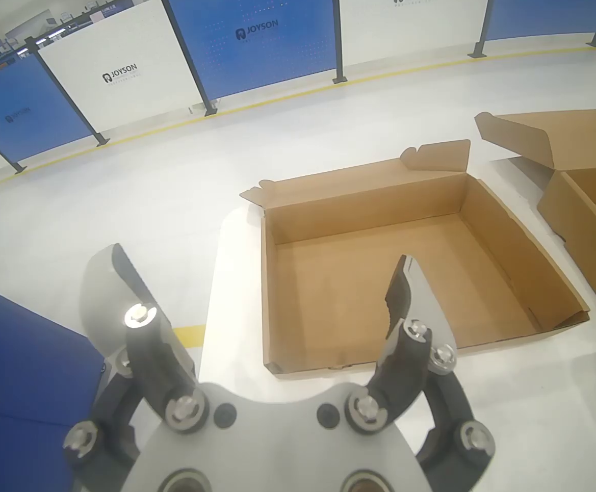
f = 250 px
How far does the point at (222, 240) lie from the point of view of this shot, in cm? Roughly 43.8 centimetres.
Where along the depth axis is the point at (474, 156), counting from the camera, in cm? It's roughly 154.2 centimetres from the lens.
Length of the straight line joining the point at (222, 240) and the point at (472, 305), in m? Somewhere around 0.386 metres.
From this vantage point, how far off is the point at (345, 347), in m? The point at (345, 347) sits about 0.296 metres away.
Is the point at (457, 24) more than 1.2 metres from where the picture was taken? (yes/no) yes
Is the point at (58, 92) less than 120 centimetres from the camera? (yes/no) no
